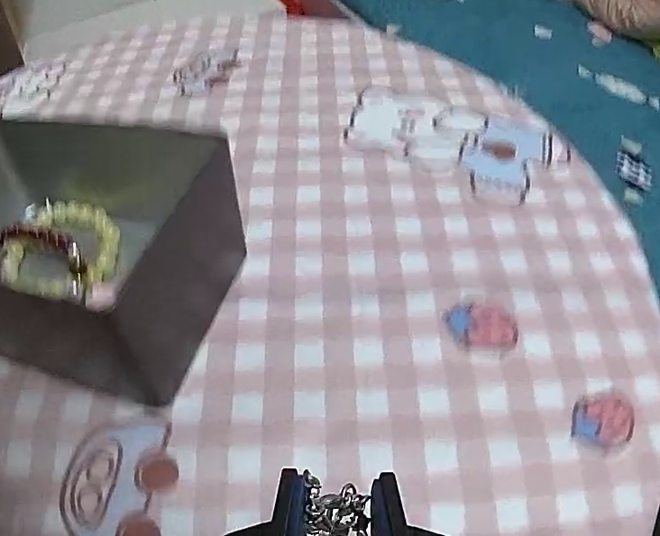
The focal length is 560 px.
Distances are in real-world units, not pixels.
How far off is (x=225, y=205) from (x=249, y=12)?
114.2 centimetres

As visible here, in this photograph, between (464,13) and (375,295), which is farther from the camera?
(464,13)

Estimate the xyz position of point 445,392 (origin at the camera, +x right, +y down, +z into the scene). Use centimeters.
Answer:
(4.6, 4.8, 21.2)

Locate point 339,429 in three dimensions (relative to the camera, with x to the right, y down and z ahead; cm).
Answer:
(0.4, 6.0, 20.2)

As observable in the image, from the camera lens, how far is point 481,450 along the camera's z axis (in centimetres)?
19.4

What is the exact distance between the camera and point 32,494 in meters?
0.183

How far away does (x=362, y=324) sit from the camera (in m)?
0.234

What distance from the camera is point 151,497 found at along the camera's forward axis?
184 millimetres

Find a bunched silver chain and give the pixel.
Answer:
(335, 524)

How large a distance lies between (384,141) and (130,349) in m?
0.200

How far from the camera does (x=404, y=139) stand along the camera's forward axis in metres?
0.321

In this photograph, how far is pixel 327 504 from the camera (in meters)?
0.123

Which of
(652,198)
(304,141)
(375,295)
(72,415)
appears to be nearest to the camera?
(72,415)

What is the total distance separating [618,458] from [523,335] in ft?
0.220

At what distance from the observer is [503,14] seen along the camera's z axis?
1.119 m

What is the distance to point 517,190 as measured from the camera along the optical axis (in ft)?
0.956

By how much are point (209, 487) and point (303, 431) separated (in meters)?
0.041
